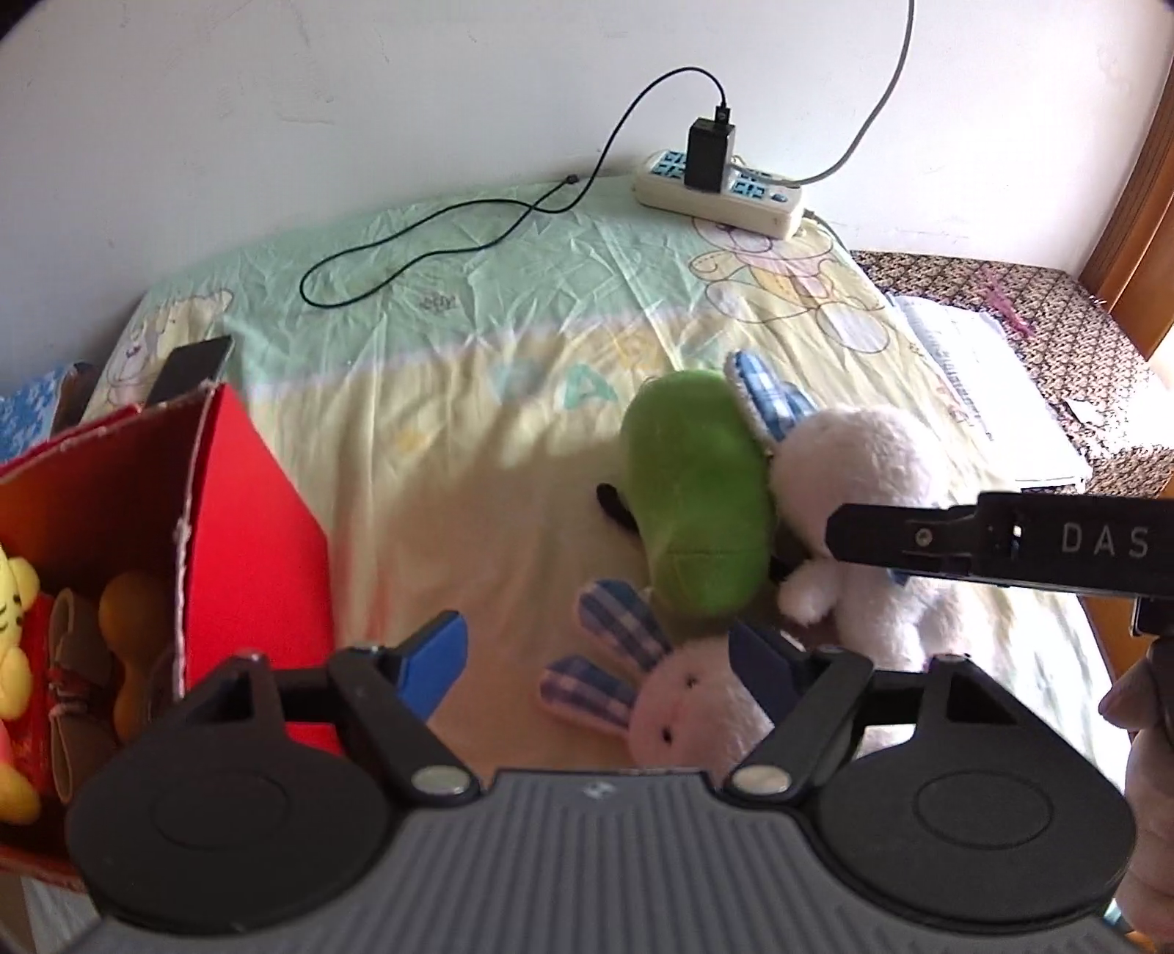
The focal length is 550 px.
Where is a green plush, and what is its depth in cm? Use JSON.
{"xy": [698, 507], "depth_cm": 22.9}
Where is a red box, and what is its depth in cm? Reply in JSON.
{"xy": [241, 529], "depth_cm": 17.9}
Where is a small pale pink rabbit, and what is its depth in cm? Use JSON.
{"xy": [690, 705], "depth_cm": 18.3}
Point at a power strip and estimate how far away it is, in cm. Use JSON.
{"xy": [720, 191], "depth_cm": 45.3}
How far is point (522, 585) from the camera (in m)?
0.27
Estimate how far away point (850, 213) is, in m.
0.65
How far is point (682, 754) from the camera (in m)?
0.18
